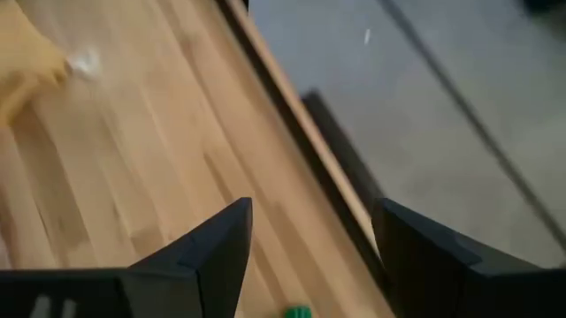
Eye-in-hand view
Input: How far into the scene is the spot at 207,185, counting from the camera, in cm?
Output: 43.2 centimetres
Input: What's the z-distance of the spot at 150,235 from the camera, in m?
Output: 0.395 metres
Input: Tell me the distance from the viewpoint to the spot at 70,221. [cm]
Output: 38.3 centimetres
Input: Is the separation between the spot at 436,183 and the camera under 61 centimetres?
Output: No
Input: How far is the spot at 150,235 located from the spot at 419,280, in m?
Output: 0.398 metres
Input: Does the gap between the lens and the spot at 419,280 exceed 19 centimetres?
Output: No
